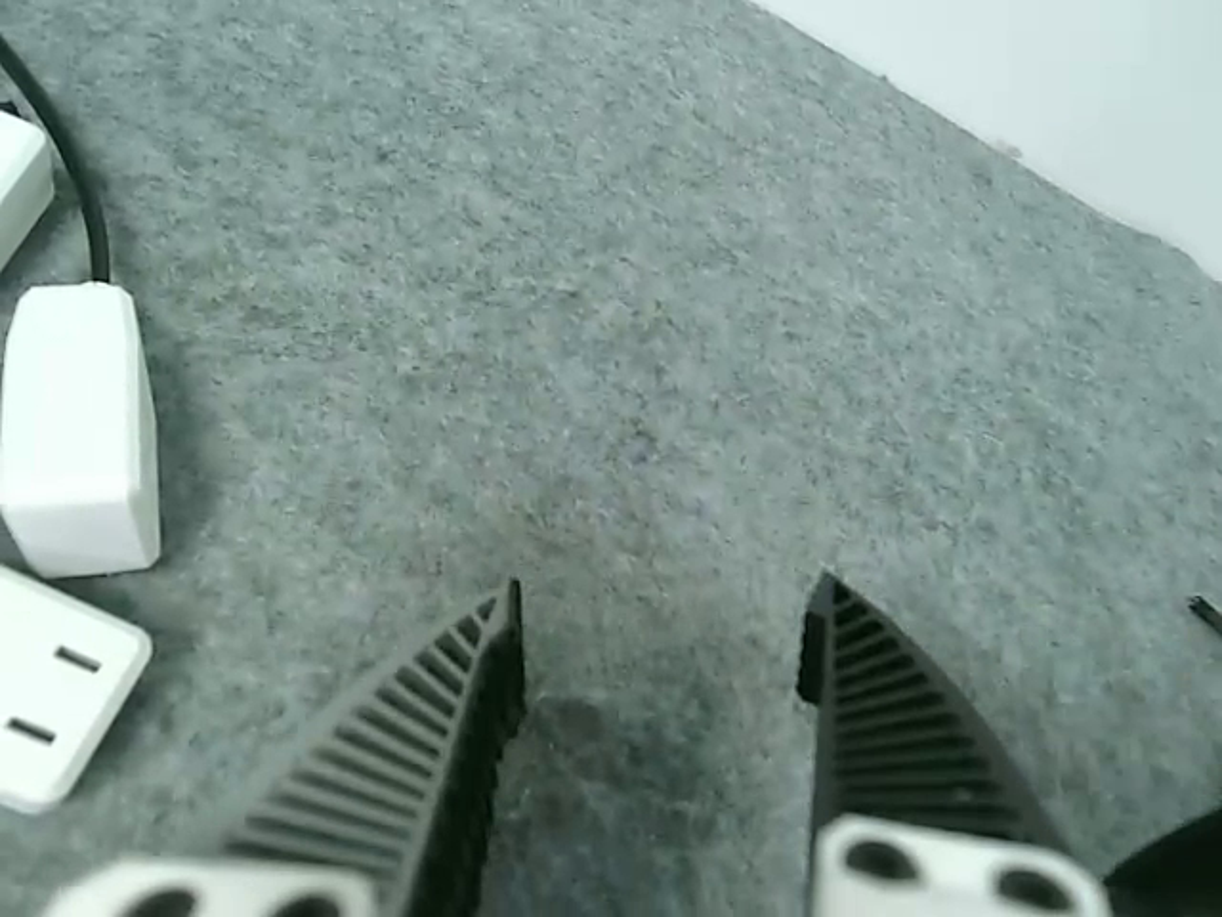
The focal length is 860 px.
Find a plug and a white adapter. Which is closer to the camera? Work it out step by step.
Plug: pixel (27, 190), depth ~ 17.9 cm
White adapter: pixel (79, 421), depth ~ 14.7 cm
Compare the depths: 14.7 < 17.9
Closer: white adapter
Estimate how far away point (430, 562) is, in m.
0.195
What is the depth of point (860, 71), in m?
0.414
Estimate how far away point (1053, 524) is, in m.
0.303
